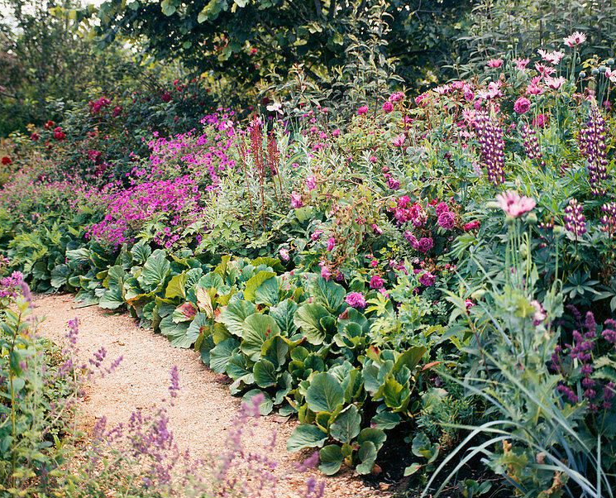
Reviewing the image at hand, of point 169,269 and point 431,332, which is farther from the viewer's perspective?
point 169,269

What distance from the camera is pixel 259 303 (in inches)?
151

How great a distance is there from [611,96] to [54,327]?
5347mm

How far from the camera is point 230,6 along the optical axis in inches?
295

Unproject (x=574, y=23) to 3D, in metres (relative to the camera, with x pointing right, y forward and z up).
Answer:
(2.52, 5.50, 2.13)

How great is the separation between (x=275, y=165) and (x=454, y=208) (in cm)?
185

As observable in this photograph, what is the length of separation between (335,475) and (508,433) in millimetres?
1026

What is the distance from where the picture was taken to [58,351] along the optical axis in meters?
3.55

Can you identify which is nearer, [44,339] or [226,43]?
[44,339]

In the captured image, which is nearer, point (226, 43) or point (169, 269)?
point (169, 269)

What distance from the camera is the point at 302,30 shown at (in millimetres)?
7359

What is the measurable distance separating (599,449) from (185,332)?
313 centimetres

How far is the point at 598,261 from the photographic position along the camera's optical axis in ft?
7.96

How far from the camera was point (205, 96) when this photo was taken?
28.4ft

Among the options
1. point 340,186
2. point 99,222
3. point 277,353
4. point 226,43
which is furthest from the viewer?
point 226,43

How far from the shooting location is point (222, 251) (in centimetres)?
488

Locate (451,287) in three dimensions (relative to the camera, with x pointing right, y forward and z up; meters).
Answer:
(0.75, 3.00, -0.21)

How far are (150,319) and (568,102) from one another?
3557 millimetres

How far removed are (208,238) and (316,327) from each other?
174 cm

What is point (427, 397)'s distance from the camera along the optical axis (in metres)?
2.58

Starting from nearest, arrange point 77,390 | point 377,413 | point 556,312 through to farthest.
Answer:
point 556,312
point 77,390
point 377,413

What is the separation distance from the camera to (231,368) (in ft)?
11.6

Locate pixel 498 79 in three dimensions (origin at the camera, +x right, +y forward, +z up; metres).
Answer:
(1.90, 5.76, 1.69)
